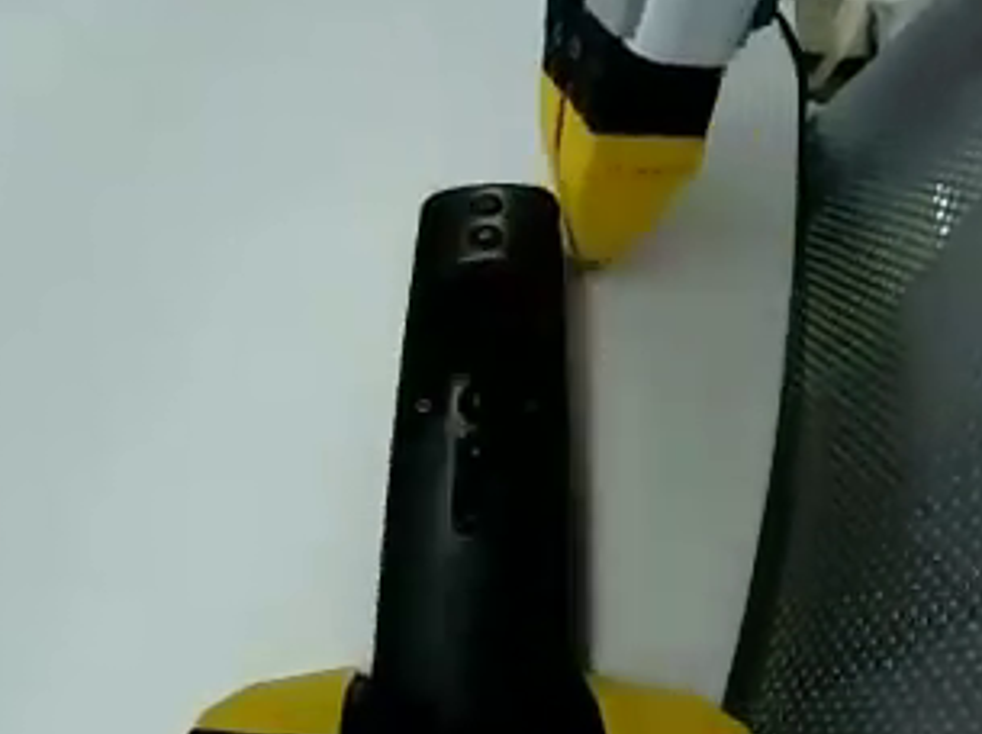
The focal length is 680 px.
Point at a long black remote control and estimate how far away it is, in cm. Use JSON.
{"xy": [478, 687], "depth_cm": 9.9}
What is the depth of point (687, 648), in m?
0.127
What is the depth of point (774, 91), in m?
0.233
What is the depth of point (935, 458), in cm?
11.8
